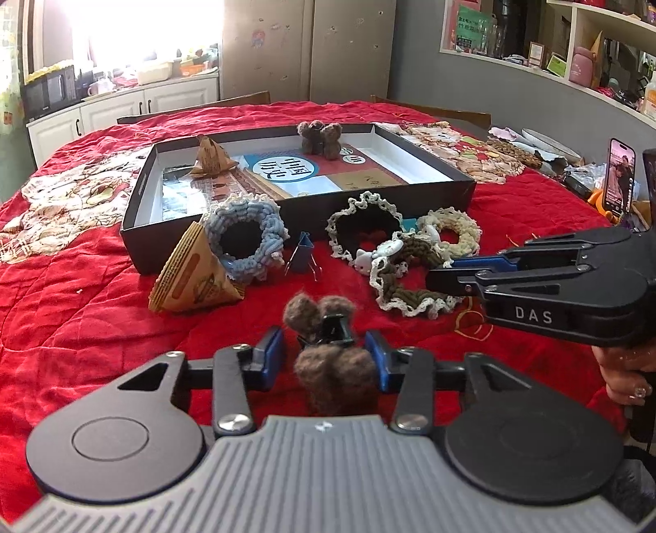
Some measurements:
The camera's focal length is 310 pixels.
pixel [218, 340] vs pixel [391, 58] nearer camera = pixel [218, 340]
pixel [271, 256] depth (from camera) (meters) = 0.191
pixel [192, 224] camera depth (meters) = 0.170
pixel [518, 71] distance from viewpoint (meters) = 0.814
3D distance between pixel [391, 58] and pixel [518, 71] (meters) = 0.888
